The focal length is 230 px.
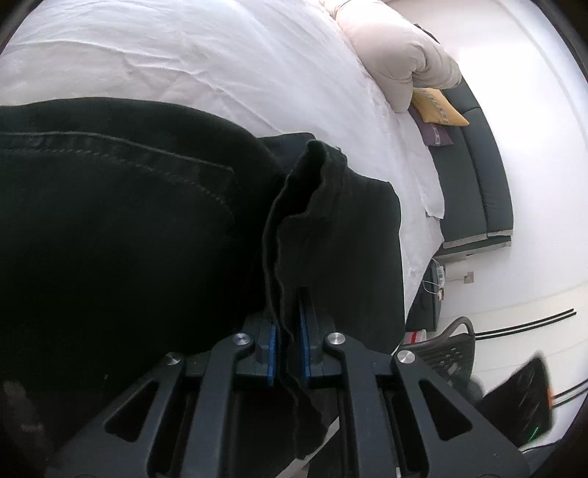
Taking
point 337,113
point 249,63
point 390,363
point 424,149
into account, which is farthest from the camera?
point 424,149

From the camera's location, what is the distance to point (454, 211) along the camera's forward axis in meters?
1.31

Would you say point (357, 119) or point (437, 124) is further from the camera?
point (437, 124)

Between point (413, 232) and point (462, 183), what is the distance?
1.17 m

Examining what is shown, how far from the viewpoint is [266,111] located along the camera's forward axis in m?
0.17

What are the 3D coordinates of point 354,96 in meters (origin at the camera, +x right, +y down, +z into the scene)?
(0.142, -0.314, 0.417)

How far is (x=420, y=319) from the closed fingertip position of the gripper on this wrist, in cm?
146.9

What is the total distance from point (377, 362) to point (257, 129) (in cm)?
16.3

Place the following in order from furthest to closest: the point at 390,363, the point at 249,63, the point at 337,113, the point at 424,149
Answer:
the point at 424,149 > the point at 337,113 > the point at 249,63 > the point at 390,363

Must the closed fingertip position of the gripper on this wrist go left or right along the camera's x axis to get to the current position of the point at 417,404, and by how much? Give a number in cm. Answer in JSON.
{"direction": "right", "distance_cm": 3.7}

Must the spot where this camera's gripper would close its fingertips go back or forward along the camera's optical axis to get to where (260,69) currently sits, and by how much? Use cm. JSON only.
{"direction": "forward", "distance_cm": 4.0}

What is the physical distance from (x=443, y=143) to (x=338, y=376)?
1747 mm

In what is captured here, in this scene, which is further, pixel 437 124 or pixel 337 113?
pixel 437 124

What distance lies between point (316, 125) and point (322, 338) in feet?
0.74

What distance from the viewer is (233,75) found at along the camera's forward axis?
142mm

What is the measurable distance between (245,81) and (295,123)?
0.07 metres

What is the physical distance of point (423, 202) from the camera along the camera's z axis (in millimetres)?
1037

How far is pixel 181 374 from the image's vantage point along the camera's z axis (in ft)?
0.20

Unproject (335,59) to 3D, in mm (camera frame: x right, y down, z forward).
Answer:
(106, -419, 400)

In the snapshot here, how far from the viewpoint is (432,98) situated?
1.12 m

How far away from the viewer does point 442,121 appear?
1.12 metres

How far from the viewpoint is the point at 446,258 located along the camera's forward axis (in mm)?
1483

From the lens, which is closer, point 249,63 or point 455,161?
point 249,63

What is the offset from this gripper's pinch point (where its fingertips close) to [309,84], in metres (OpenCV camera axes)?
(0.026, -0.237, 0.118)

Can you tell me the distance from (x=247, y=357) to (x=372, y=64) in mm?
1106

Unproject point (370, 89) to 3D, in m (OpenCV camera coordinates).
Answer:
(0.280, -0.513, 0.627)

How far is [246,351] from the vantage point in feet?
0.25
